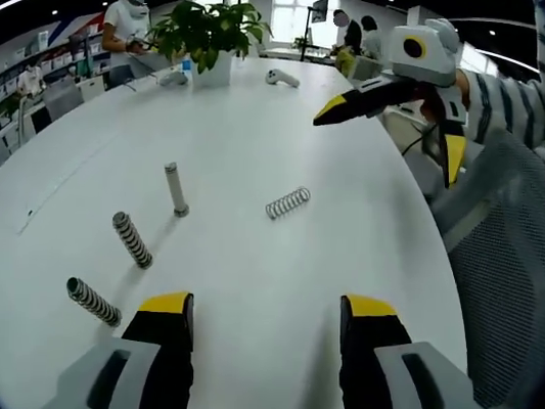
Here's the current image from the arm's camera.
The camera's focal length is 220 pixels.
**The bare pin at x=175, y=189 or the loose spring at x=287, y=201: which one is farther away from the camera?**
The loose spring

**What's the depth of the potted plant at x=203, y=31 in this frame? Report lengths in m. No need to be exact.**
~0.46 meters

**Which one is more distant from the lens: the spot at x=439, y=92 or the spot at x=157, y=195?**
The spot at x=157, y=195

**What's the depth of the spot at x=238, y=347 in this frame? Report lengths in m. No need to be exact.**
~0.13 meters

**From where this photo was taken, how far away is the spot at x=279, y=16? Report lengths in m. No need to be exact.**
~3.87 meters

**Is the spot at x=270, y=132 set back farther from the camera than the spot at x=311, y=219?**
Yes

**From this vantage point, how far off is the spot at x=95, y=265? Report lengths in m. No need to be exact.**
~0.15 meters

